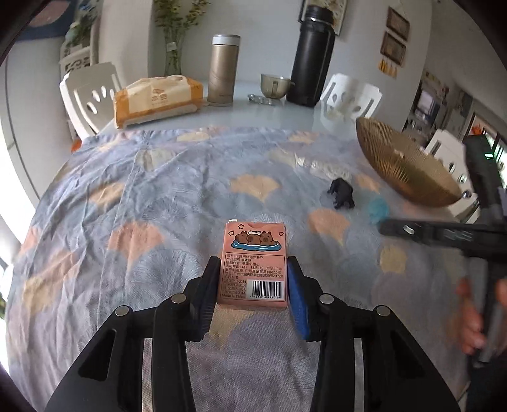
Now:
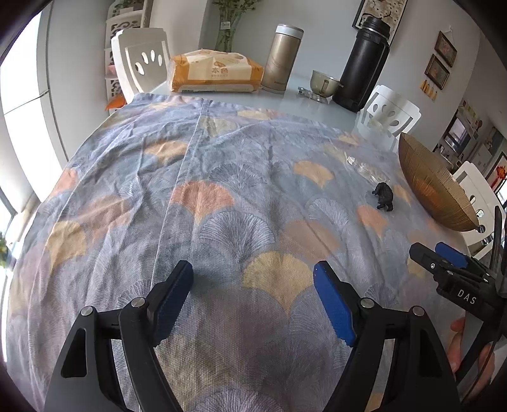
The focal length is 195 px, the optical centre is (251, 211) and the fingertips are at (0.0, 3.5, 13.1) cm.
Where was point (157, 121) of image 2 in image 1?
[101, 165]
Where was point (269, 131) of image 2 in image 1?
[206, 152]
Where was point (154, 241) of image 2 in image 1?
[96, 289]
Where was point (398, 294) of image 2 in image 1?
[371, 303]
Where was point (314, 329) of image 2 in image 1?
[257, 363]
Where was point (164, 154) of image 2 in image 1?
[104, 199]
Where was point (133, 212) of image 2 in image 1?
[79, 263]
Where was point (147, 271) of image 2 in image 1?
[94, 317]
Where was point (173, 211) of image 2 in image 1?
[109, 258]
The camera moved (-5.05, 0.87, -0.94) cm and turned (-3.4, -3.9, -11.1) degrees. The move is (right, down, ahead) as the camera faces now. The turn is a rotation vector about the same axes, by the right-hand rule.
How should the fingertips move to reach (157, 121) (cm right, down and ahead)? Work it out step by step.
Same point in image 1: (101, 165)
Lens distortion: too large to triangulate
Depth by eye ~ 22.6 cm
Right of the camera ~ -13.0 cm
Down from the camera ~ -12.4 cm
From the fingertips = (right, down, depth) - fingertips = (-13.0, -12.4, 22.6) - (0.0, 3.5, 13.1) = (-13.0, -15.9, 9.5) cm
Would the fingertips close on that exact spot? no
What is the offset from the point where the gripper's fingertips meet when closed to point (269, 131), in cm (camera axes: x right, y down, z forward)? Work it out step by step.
Same point in image 1: (206, 152)
Lens distortion: small
Without the rotation = (206, 152) rotated by (3.4, 3.9, 11.1) degrees = (232, 134)
Shift in x = 232 - 269 = -37 px
Pixels from centre = 232 - 251 = -19 px
Depth = (focal length * move right - pixels from centre * move ahead) / shift = (195 * (-5.05) - (-19) * (-0.94)) / (-37) = (-984.75 - 17.86) / (-37) = -1002.61 / (-37) = 27.1 cm
Right of the camera ~ 2.7 cm
Down from the camera ~ -11.8 cm
From the fingertips = (right, down, depth) - fingertips = (2.7, -11.8, 27.1) - (0.0, 3.5, 13.1) = (2.7, -15.3, 14.0) cm
Would the fingertips close on that exact spot? no
